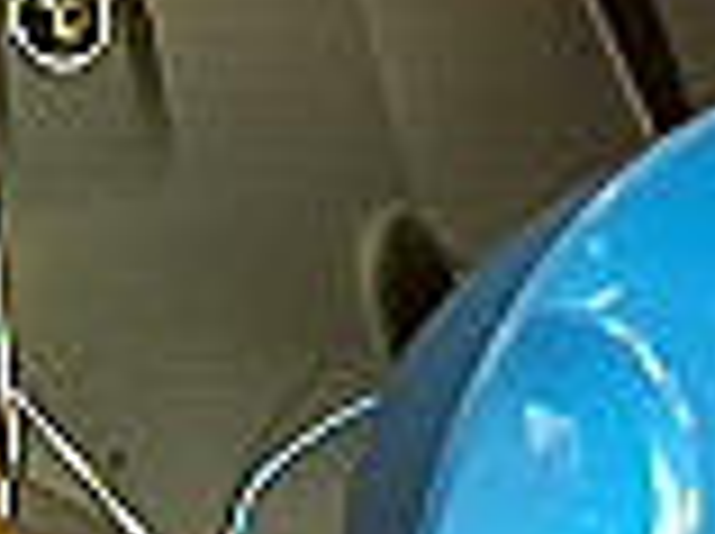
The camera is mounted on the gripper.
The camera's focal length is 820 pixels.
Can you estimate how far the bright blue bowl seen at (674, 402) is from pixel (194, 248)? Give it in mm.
272 mm
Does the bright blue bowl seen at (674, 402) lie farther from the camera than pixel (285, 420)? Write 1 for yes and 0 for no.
0
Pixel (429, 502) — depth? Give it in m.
0.120 m
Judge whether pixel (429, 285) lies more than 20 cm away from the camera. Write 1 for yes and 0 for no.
1
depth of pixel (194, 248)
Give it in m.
0.421 m
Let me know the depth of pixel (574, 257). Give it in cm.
17.9 cm
